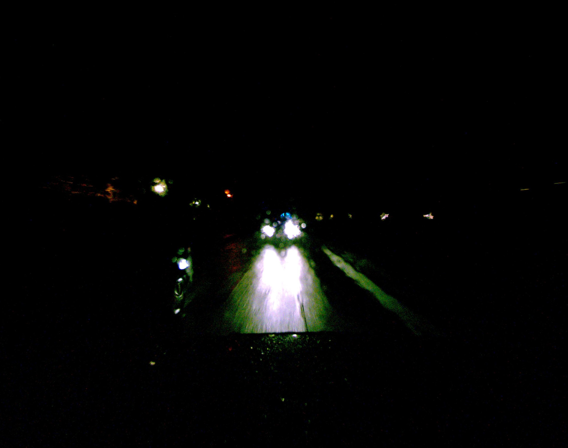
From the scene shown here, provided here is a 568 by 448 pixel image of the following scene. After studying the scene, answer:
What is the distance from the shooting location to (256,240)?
17.6m

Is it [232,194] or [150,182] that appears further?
[150,182]

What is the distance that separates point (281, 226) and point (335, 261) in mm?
6726

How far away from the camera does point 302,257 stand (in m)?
9.33

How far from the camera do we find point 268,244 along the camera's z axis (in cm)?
1453

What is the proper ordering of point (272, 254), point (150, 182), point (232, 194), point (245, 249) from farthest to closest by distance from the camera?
point (150, 182), point (232, 194), point (245, 249), point (272, 254)

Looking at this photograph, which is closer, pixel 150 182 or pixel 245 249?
pixel 245 249

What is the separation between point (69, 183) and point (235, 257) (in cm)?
1491

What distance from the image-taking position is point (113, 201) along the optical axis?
71.1 feet

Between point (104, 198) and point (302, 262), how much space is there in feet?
70.6

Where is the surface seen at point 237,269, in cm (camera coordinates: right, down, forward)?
(-157, 156, 745)

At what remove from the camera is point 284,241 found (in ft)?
45.9

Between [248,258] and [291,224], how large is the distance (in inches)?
231

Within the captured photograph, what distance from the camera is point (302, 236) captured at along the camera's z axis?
19.6 metres

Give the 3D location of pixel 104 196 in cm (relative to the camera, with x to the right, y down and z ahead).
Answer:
(-1665, -253, 2013)

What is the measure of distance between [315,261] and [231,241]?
400 inches

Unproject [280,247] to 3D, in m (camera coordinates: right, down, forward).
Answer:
(-0.22, 1.40, 12.77)

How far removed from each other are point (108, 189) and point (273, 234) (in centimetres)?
1763

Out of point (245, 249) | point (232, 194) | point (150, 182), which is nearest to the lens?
point (245, 249)

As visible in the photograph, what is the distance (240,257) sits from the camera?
1011 centimetres

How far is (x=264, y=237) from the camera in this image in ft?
66.7

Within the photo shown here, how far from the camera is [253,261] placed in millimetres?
8886
